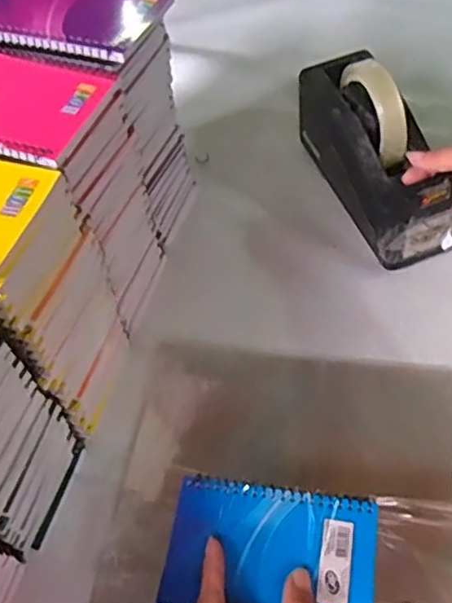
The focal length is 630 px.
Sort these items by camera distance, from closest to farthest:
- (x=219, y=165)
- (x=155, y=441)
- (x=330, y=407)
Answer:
(x=330, y=407) → (x=155, y=441) → (x=219, y=165)

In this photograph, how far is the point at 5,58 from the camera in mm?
455

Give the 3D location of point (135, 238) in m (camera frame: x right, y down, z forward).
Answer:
(-0.076, -0.053, 0.543)

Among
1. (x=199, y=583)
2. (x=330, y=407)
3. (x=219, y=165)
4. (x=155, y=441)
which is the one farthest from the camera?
(x=219, y=165)

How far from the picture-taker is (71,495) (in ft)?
1.62

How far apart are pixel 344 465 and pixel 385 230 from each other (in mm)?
204

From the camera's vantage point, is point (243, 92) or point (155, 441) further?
point (243, 92)

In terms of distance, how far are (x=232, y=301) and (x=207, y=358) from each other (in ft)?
0.19

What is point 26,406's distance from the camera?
41.9 cm

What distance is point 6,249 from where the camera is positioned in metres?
0.36

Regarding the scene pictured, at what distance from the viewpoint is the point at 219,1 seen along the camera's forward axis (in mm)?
876

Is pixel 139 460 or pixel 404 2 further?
pixel 404 2

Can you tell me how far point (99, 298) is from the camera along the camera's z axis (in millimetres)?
487

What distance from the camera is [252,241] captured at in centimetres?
60.8

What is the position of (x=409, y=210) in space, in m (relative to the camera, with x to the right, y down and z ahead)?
(0.152, -0.075, 0.519)

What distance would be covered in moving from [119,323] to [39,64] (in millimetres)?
208

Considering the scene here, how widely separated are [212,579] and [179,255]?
1.049 feet

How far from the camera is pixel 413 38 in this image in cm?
75.5

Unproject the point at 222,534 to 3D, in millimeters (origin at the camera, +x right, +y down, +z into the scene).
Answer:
(-2, 149, 406)

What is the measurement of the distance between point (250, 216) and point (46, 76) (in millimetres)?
248

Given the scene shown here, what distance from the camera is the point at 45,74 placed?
0.44 meters

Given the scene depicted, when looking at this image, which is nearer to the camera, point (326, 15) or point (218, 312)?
point (218, 312)

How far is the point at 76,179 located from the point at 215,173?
0.28m
